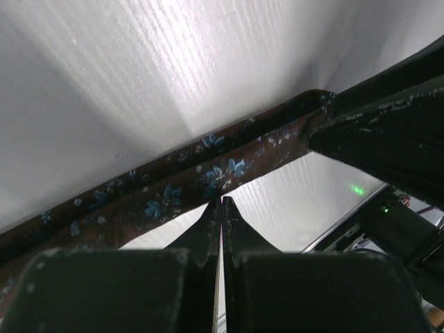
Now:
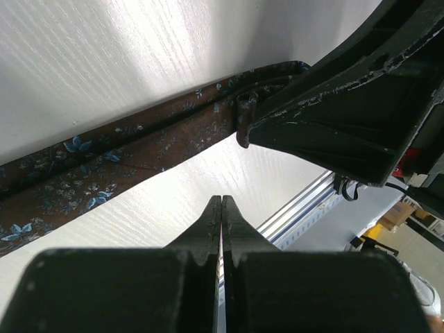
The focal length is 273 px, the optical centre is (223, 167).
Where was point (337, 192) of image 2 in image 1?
hidden
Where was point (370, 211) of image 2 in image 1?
hidden
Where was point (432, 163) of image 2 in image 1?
out of view
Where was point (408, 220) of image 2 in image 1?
out of view
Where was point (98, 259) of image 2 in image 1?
on the gripper
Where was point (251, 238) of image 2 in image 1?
on the gripper
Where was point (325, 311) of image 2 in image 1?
on the gripper
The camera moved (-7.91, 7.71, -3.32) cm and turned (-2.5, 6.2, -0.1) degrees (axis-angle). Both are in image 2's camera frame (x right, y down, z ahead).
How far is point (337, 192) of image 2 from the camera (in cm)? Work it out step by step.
In image 1: hidden, so can't triangulate
Estimated depth ≈ 40.1 cm
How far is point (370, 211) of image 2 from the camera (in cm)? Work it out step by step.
In image 1: hidden, so can't triangulate
Estimated depth ≈ 68.8 cm
